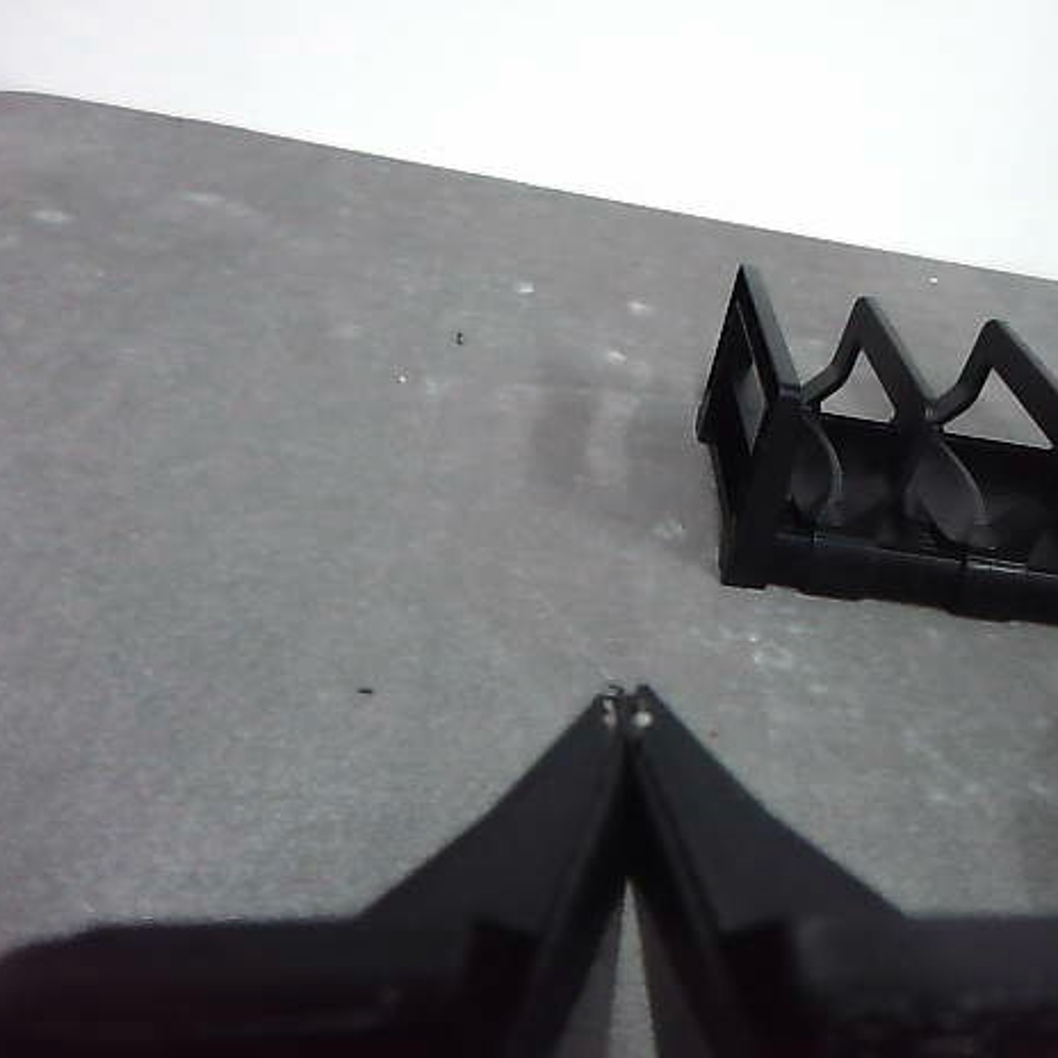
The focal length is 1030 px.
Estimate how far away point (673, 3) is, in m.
0.667
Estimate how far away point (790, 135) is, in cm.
71.5
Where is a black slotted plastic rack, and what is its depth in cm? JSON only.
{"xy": [899, 509], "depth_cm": 41.3}
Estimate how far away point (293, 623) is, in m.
0.307
